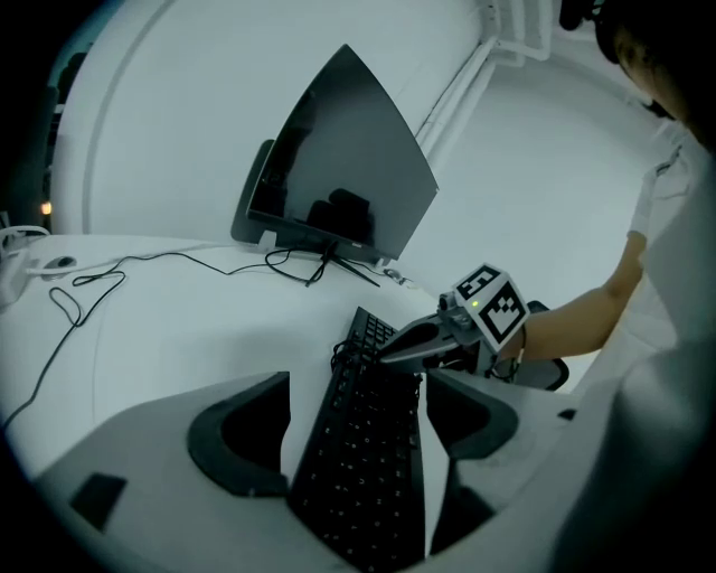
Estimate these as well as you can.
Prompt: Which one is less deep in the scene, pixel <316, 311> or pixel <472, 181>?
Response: Closer: pixel <316, 311>

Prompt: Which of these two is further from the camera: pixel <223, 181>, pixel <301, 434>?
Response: Pixel <223, 181> is farther.

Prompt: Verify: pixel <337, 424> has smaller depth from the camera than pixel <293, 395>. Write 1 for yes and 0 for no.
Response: 1

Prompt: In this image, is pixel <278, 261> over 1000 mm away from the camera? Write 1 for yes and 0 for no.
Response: 0

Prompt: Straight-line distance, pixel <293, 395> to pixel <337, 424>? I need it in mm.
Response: Approximately 62 mm.

